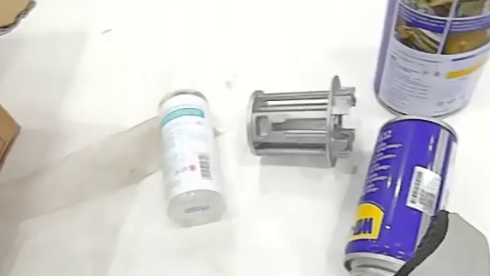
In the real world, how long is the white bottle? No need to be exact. ~10 centimetres
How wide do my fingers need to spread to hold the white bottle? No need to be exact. ~4 centimetres
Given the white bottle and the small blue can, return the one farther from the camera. the white bottle
